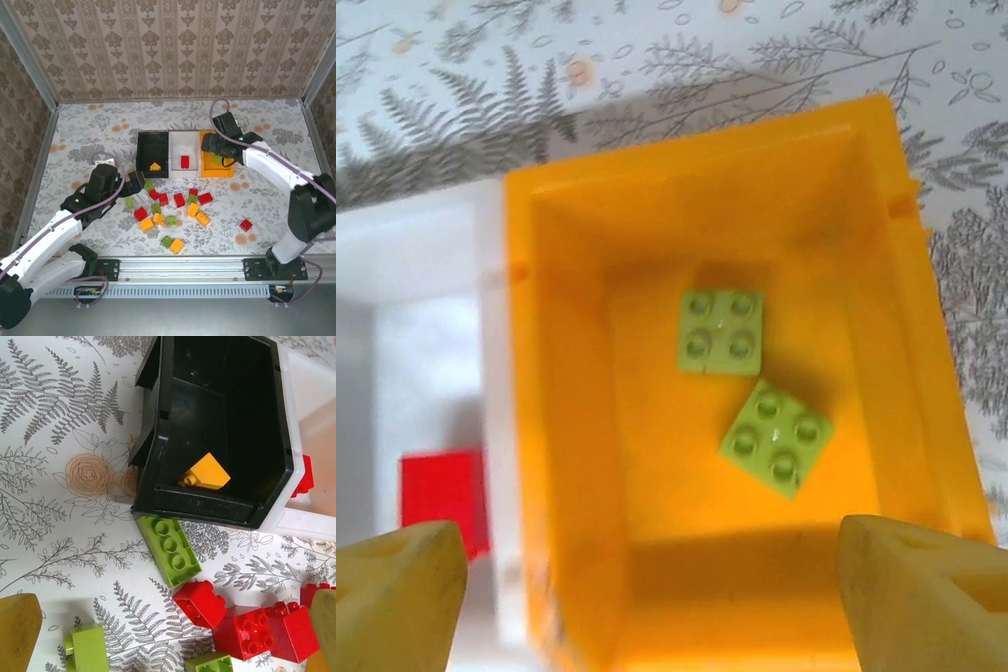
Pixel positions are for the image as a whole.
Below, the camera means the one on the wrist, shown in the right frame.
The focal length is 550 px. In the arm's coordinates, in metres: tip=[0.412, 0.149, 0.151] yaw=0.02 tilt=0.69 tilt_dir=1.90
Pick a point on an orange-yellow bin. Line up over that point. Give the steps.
Orange-yellow bin: at (570, 420)
Spot straight below the gripper: (727, 491)
Gap right in the image ≈ -0.043 m
Gap up in the image ≈ 0.026 m
Image right, in the arm's axes = (cos(yaw), sin(yaw)) = (cos(0.02), sin(0.02)) = (1.000, 0.020)
Image up, in the arm's axes = (-sin(yaw), cos(yaw)) = (-0.020, 1.000)
Move = gap right · image right + gap up · image up = -0.043 · (1.000, 0.020) + 0.026 · (-0.020, 1.000) = (-0.044, 0.025) m
New position = tip + move = (0.412, 0.149) + (-0.044, 0.025) = (0.368, 0.174) m
Length of the move = √((-0.044)² + 0.025²) = 0.051 m
Already lined up (within 0.02 m)? 0.051 ≥ 0.02, so no
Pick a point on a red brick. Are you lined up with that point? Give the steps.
Red brick: at (441, 497)
Spot straight below the gripper: (727, 491)
Gap right in the image ≈ -0.106 m
Gap up in the image ≈ 0.000 m
Image right, in the arm's axes = (cos(yaw), sin(yaw)) = (cos(0.02), sin(0.02)) = (1.000, 0.020)
Image up, in the arm's axes = (-sin(yaw), cos(yaw)) = (-0.020, 1.000)
Move = gap right · image right + gap up · image up = -0.106 · (1.000, 0.020) + 0.000 · (-0.020, 1.000) = (-0.106, -0.002) m
New position = tip + move = (0.412, 0.149) + (-0.106, -0.002) = (0.306, 0.147) m
Length of the move = √((-0.106)² + (-0.002)²) = 0.106 m
Lined up (within 0.02 m)? 0.106 ≥ 0.02, so no
